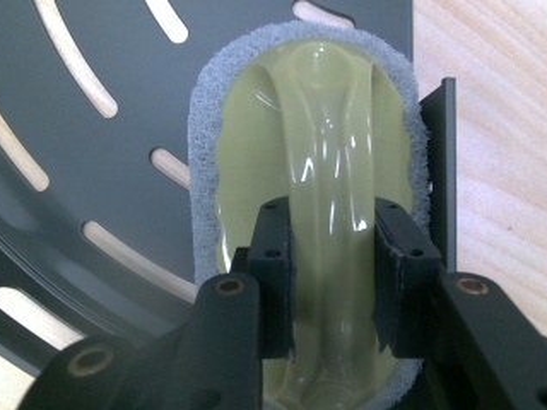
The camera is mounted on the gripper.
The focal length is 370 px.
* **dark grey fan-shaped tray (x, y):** <45, 111>
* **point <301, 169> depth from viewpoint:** 8.5 centimeters
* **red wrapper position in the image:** not in frame
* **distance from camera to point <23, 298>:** 15.5 centimeters
